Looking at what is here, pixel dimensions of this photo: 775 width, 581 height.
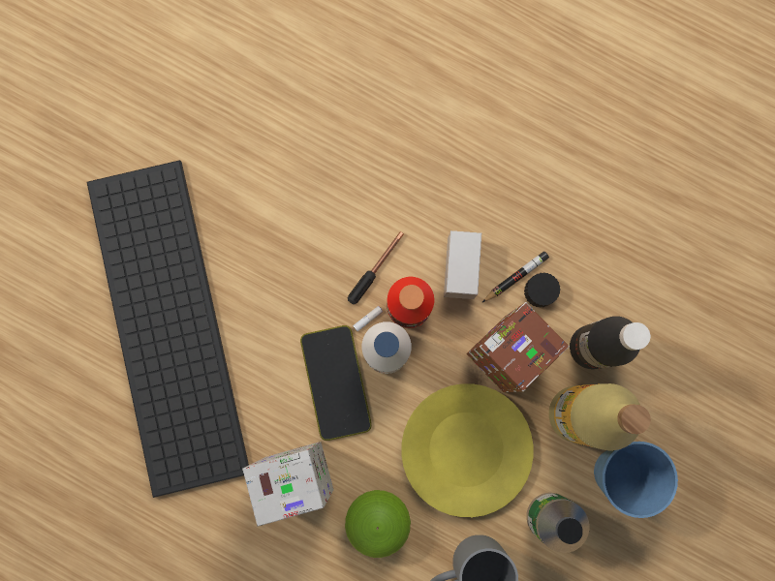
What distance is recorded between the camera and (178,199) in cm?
128.5

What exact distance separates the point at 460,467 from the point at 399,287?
0.855 feet

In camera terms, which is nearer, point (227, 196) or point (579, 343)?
point (579, 343)

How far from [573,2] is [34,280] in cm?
83.8

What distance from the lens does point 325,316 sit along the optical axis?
50.58 inches

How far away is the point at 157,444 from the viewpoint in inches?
49.26

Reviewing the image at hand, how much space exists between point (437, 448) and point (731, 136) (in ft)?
1.940

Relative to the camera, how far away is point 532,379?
108.9cm

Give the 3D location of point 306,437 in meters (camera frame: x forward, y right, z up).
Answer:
(1.267, -0.108, -0.195)

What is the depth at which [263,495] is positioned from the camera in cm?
105.2

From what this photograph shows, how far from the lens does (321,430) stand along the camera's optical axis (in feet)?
4.132

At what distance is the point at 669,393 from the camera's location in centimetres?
127.4

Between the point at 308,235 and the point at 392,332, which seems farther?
the point at 308,235

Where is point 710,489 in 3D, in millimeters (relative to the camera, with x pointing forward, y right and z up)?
(1260, 428, -264)

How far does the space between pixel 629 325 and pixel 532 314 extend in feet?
0.362

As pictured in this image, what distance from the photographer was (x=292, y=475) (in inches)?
41.50

